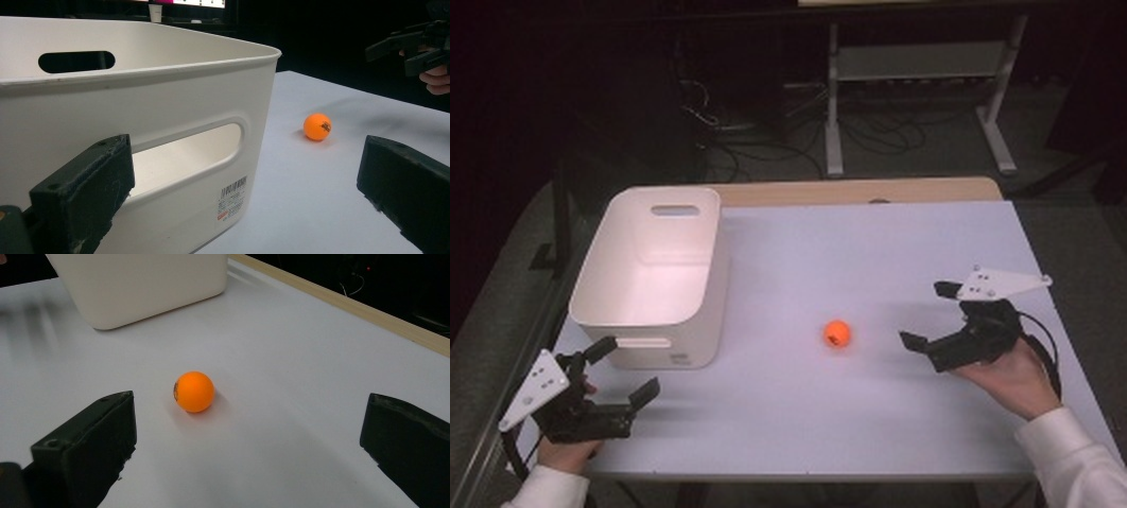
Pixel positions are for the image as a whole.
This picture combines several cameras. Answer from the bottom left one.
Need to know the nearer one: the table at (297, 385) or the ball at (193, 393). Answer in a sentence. Between the table at (297, 385) and the ball at (193, 393), the one more in the foreground is the ball.
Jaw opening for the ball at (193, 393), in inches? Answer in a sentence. The ball at (193, 393) is roughly 1.6 in across.
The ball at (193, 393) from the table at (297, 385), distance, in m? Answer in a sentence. As the crow flies, the ball at (193, 393) to the table at (297, 385) is 0.120 m.
